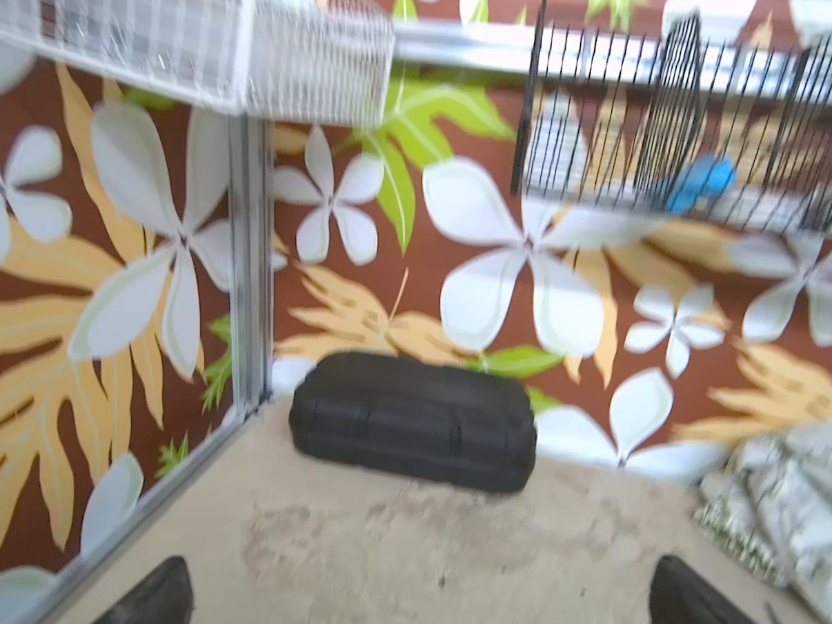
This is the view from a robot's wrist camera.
To grasp the black case, what opening width is needed?
[A] 6.4 cm
[B] 22.6 cm
[C] 3.4 cm
[D] 12.0 cm

D

Okay, and how long is the black case?
[A] 9.0 cm
[B] 14.6 cm
[C] 23.9 cm
[D] 5.5 cm

C

Along the viewing direction, how far away is the black case?
[A] 70.3 cm
[B] 110.9 cm
[C] 44.6 cm
[D] 28.3 cm

C

